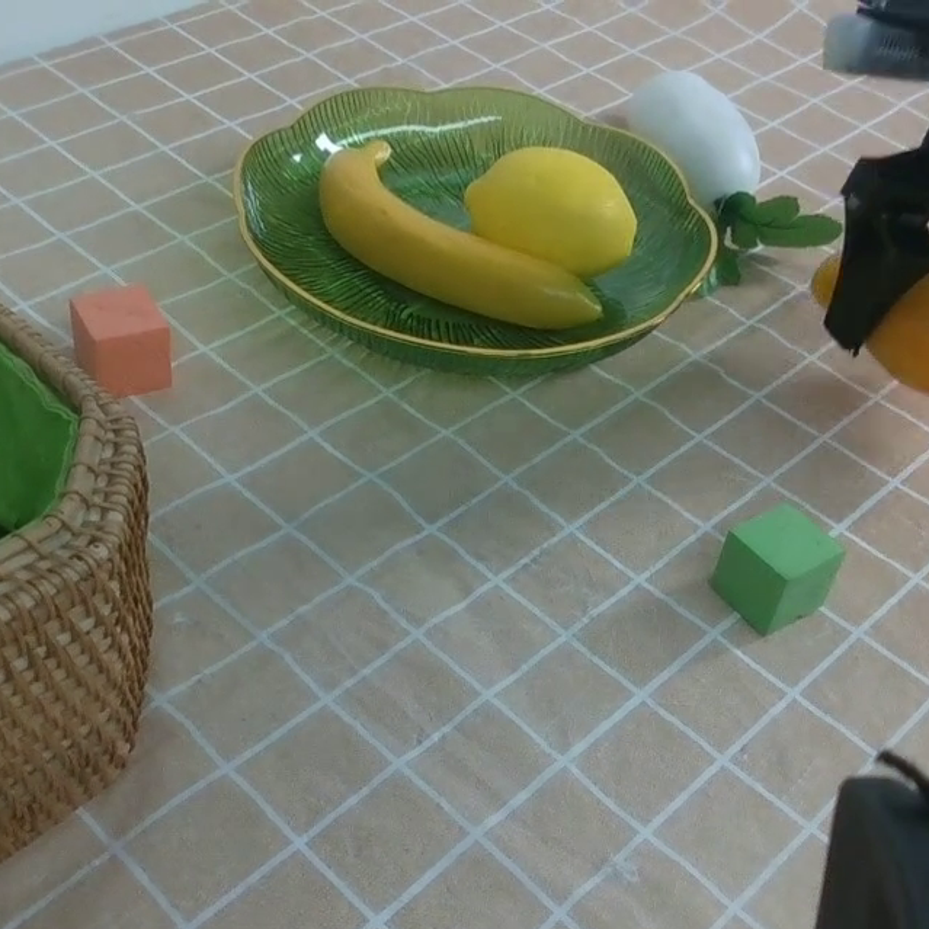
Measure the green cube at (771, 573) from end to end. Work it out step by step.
Actual size ≈ 5.0 cm
Opposite edges: (735, 611), (817, 525)
Size in the image = √((817 − 735)² + (611 − 525)²) = 119 px
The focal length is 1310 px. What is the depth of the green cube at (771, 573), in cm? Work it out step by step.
Depth = focal length × actual size / size in the image = 1310 × 5.0 / 119 = 55.0 cm
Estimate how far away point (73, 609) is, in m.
0.39
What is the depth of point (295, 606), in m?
0.55
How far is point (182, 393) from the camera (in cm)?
63.9
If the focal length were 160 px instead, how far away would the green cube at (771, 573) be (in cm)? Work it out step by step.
Depth = focal length × actual size / size in the image = 160 × 5.0 / 119 = 6.7 cm
